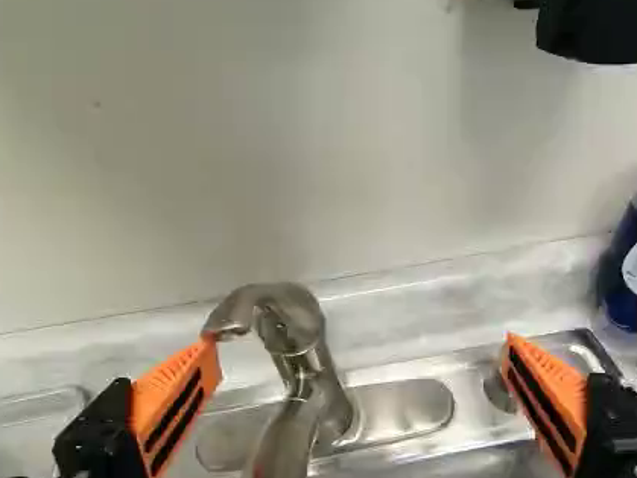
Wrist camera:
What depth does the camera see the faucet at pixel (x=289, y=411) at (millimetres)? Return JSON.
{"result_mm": 206}
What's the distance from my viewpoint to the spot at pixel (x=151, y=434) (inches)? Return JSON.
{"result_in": 5.1}
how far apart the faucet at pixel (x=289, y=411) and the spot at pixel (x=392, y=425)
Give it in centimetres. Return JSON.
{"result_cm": 18.5}
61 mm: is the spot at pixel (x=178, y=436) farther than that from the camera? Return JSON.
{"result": true}
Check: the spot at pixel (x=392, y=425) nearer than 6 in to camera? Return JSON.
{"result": false}
